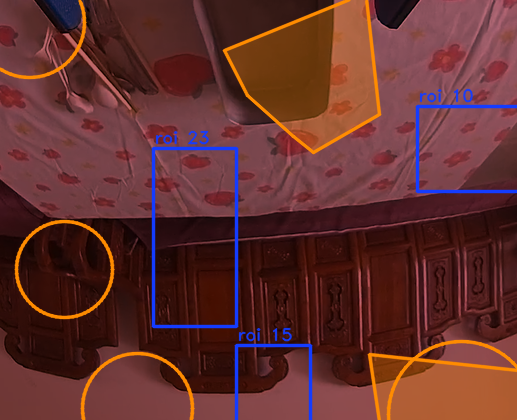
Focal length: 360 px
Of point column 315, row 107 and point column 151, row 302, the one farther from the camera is point column 151, row 302.
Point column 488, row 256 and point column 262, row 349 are 1.11 m apart.
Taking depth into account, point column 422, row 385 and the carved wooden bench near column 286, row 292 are 0.80 m apart.
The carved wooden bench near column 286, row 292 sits 1.46 m from the camera.
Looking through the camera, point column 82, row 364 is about 1.39 m away.
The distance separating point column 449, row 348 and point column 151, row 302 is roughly 1.35 m.
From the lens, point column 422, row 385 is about 1.39 m away.
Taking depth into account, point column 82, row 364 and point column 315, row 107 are 1.53 m apart.
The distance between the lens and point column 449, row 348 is 1.43 m.
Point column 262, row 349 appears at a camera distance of 1.43 m.
